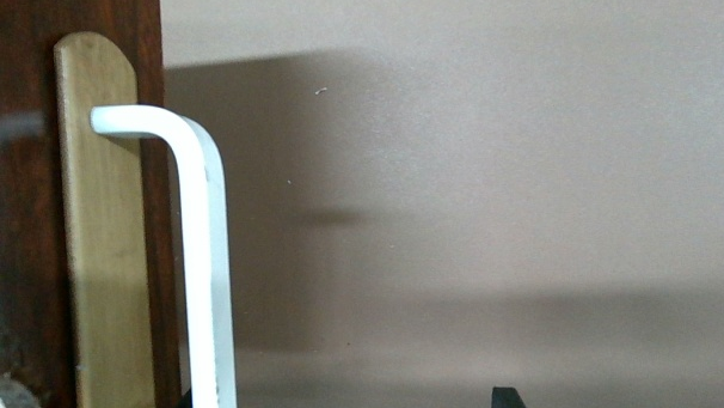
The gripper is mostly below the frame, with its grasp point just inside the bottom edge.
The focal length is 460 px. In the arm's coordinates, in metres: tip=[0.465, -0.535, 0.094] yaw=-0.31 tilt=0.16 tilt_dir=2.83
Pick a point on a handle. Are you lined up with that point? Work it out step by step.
Handle: pixel (206, 291)
Spot straight below the gripper: (396, 315)
Error right in the image ≈ -0.029 m
Error up in the image ≈ 0.048 m
Image right, in the arm's axes = (cos(yaw), sin(yaw)) = (cos(-0.31), sin(-0.31)) = (0.952, -0.305)
Image up, in the arm's axes = (-sin(yaw), cos(yaw)) = (0.305, 0.952)
Move = error right × image right + error up × image up = -0.029 × (0.952, -0.305) + 0.048 × (0.305, 0.952) = (-0.013, 0.055) m
New position = tip + move = (0.465, -0.535) + (-0.013, 0.055) = (0.452, -0.480) m
Length of the move = √((-0.013)² + 0.055²) = 0.057 m
Lined up (within 0.02 m)? 0.057 ≥ 0.02, so no
